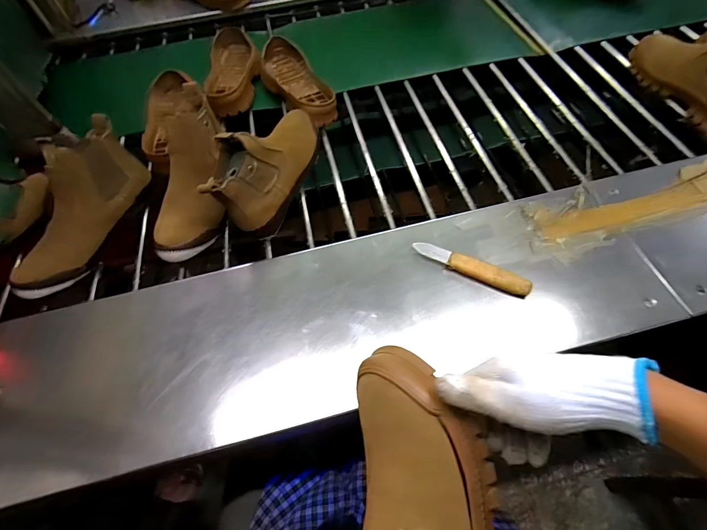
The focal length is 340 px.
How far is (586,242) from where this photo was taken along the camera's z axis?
0.494 metres

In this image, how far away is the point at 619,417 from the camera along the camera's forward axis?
0.784ft

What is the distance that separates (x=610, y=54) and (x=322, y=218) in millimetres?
822

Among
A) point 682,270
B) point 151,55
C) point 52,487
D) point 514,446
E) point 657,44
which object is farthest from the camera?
point 151,55

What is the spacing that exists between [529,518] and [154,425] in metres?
0.961

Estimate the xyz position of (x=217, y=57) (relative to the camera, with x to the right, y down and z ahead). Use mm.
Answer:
(-330, -504, 824)

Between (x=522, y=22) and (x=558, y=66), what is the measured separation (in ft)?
0.623

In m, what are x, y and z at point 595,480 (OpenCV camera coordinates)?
(0.658, 0.586, 0.922)

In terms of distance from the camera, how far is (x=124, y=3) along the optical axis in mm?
973

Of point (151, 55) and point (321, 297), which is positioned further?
point (151, 55)

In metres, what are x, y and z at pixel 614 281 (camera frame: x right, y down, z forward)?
(0.358, 0.023, 0.466)

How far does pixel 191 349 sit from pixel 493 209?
486mm

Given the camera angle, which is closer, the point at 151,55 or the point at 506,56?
the point at 506,56

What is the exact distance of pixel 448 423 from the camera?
30.0 centimetres

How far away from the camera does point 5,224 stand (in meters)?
0.547

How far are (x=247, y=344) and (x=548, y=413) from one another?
1.124 ft

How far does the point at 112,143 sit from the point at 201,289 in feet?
0.995

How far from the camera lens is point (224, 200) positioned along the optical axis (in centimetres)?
49.4

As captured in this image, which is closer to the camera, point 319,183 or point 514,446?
point 514,446

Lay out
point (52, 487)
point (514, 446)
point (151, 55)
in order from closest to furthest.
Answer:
point (514, 446) → point (52, 487) → point (151, 55)

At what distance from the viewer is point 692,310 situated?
0.429 m

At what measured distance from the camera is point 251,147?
19.68 inches

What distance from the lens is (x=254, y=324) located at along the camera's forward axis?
1.505 feet
